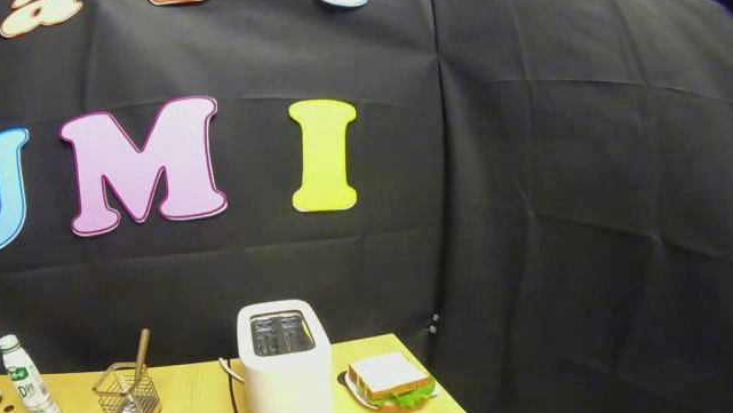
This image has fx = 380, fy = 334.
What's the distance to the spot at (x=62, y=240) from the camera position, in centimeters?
64.0 centimeters.
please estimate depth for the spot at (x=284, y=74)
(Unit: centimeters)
87.9 centimeters.
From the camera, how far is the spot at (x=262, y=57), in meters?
0.854 meters.
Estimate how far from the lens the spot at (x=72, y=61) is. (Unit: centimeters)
63.0 centimeters.
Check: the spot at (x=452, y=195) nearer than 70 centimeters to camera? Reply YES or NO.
NO.
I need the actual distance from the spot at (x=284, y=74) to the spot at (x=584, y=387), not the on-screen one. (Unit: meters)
1.158 meters.
